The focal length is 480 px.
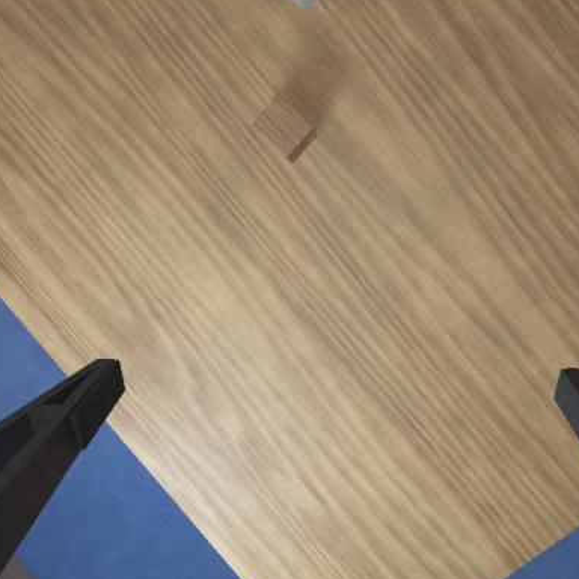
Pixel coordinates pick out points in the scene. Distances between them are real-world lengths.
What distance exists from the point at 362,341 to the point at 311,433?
9.8 cm

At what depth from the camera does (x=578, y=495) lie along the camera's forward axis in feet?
1.295

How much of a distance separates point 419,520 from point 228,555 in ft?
0.605

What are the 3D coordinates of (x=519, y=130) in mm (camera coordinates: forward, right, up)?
(376, 191, 132)

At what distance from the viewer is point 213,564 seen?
117.1 centimetres

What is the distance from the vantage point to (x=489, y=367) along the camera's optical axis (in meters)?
0.399

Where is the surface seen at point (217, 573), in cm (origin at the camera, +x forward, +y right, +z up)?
(117.1, -16.6, -68.0)

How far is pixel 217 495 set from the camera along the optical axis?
1.505 feet

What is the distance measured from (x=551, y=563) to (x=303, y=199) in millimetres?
1082

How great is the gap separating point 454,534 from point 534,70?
408 mm

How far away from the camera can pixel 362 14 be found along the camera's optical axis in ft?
1.286

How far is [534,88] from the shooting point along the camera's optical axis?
37.1cm

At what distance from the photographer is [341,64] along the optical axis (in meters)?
0.399

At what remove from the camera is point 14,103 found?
0.459 m
